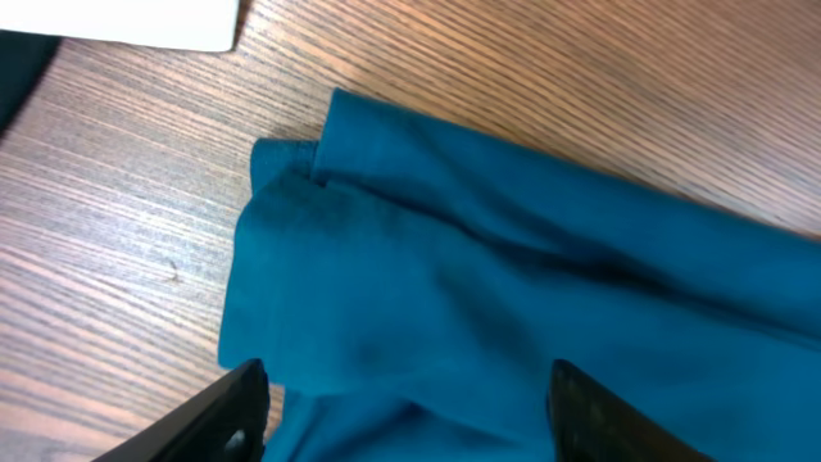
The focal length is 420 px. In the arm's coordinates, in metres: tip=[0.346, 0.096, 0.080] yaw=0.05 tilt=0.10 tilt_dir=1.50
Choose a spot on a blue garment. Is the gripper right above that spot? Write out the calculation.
Blue garment: pixel (452, 261)
Going straight down, the gripper lands at: (406, 270)
Error right in the image ≈ 0.017 m
Error up in the image ≈ 0.001 m
Image right, in the arm's axes = (cos(yaw), sin(yaw)) = (cos(0.05), sin(0.05)) = (0.999, 0.050)
Image up, in the arm's axes = (-sin(yaw), cos(yaw)) = (-0.050, 0.999)
Move = error right × image right + error up × image up = 0.017 × (0.999, 0.050) + 0.001 × (-0.050, 0.999) = (0.017, 0.002) m
Target = tip + move = (0.346, 0.096) + (0.017, 0.002) = (0.363, 0.098) m
Distance to move = √(0.017² + 0.002²) = 0.017 m
Lined up (within 0.02 m)? 0.017 < 0.02, so yes
